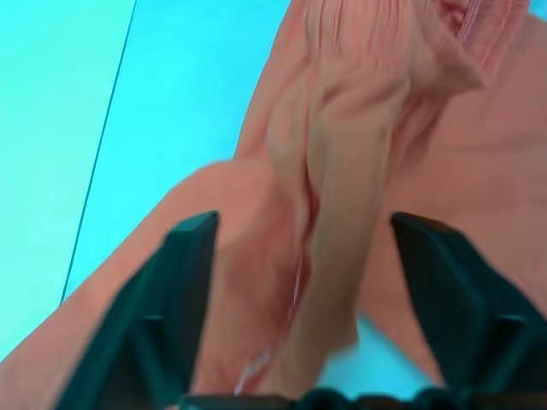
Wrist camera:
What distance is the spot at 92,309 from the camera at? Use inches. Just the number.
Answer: 7.6
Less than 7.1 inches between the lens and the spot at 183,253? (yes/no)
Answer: yes
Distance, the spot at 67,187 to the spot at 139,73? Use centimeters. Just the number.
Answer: 11.9
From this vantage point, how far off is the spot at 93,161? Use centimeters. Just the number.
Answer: 27.7
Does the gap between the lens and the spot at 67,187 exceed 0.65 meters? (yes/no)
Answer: no
